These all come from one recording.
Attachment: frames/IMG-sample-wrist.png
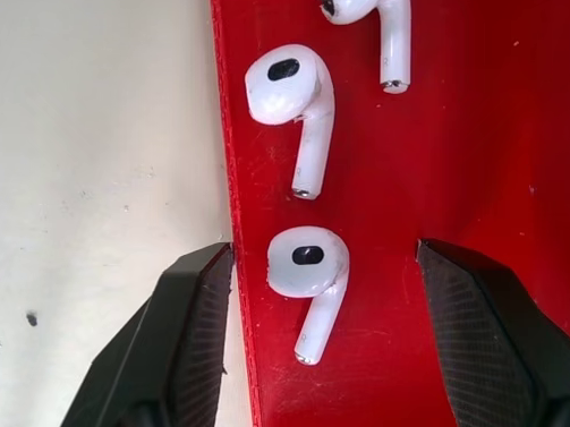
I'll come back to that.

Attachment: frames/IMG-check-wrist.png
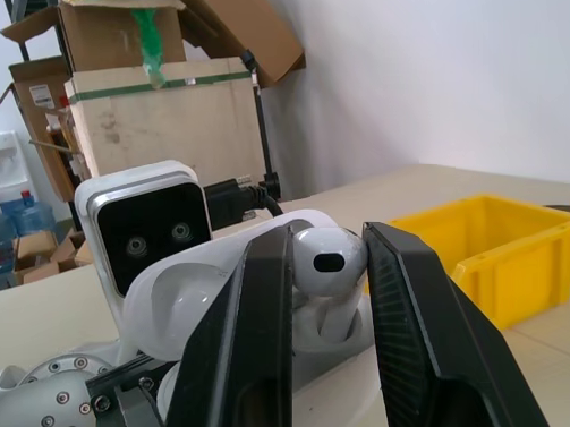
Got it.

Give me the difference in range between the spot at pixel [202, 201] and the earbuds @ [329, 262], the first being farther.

Around 8.9 centimetres deeper.

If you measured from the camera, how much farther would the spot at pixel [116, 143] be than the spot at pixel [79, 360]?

71.3 centimetres behind.

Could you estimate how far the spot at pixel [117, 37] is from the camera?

That's 93.7 centimetres.

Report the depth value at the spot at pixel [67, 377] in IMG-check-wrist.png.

It's roughly 21.4 centimetres from the lens.

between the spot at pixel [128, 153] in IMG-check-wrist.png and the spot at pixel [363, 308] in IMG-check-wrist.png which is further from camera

The farther one is the spot at pixel [128, 153] in IMG-check-wrist.png.

